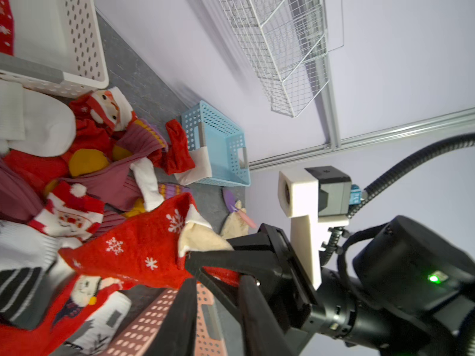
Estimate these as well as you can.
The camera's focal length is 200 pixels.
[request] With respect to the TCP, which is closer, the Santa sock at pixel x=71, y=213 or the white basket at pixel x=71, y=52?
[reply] The Santa sock is the closer one.
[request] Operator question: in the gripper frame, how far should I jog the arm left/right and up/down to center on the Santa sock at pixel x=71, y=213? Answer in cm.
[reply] Aligning the claw with the Santa sock at pixel x=71, y=213 in the gripper frame takes 19.9 cm left and 8.3 cm down.
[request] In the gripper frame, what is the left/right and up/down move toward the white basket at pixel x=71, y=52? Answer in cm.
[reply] The sideways and vertical offset from the gripper's axis to the white basket at pixel x=71, y=52 is 24.2 cm left and 10.9 cm up.
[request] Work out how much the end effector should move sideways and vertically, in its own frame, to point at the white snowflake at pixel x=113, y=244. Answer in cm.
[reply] The gripper should go 8.1 cm left and 3.1 cm down.
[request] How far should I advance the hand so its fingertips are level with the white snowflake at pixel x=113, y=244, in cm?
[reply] I'd say 5.9 cm.
